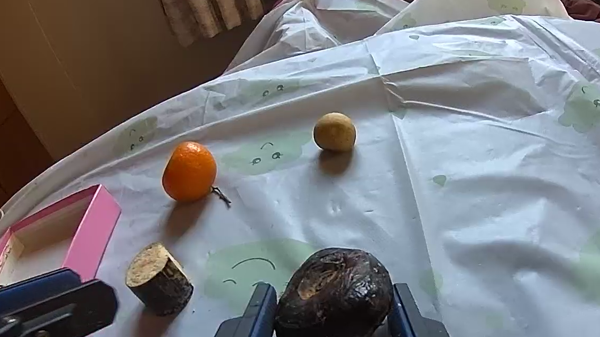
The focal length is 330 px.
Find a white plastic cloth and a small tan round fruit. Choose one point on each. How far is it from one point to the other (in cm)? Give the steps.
White plastic cloth: pixel (556, 189), depth ≈ 13.7 cm
Small tan round fruit: pixel (333, 130), depth ≈ 18.9 cm
Offset across the image ≈ 11.9 cm
Depth offset = 18.9 - 13.7 = 5.2 cm
Distance = sqrt(offset across the image^2 + depth offset^2) = sqrt(11.9^2 + 5.2^2) = 13.0 cm
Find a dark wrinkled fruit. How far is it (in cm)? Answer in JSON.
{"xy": [339, 295], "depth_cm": 9.8}
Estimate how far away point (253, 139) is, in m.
0.241
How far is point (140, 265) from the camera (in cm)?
14.9
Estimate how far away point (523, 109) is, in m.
0.184
